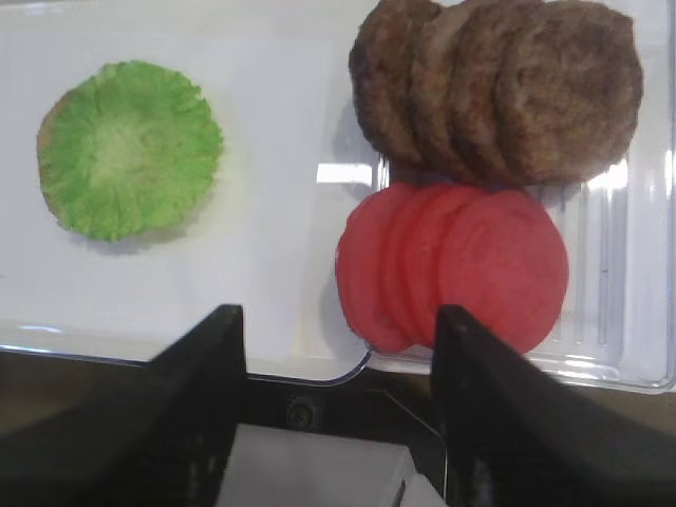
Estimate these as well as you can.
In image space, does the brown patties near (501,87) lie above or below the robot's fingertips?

above

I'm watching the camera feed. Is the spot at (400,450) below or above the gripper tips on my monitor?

below

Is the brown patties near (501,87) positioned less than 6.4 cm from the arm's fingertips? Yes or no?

no

